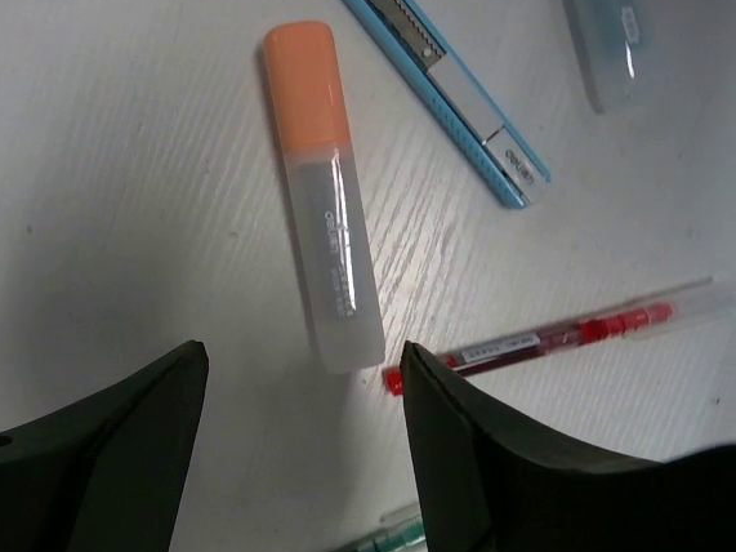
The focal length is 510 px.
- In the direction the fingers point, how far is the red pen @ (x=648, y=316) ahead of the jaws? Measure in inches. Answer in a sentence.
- Looking down the gripper's axis, the fingertips are behind the red pen @ (x=648, y=316) by 1.5 in.
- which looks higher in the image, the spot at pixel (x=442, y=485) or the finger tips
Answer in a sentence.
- The finger tips are higher in the image.
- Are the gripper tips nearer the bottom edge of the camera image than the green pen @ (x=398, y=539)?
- No.
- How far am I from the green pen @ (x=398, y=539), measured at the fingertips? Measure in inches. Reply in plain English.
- Straight-line range from the fingertips to the green pen @ (x=398, y=539): 3.6 in.
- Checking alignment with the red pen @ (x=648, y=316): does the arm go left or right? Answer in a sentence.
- The lateral correction needed for the red pen @ (x=648, y=316) is to the right.
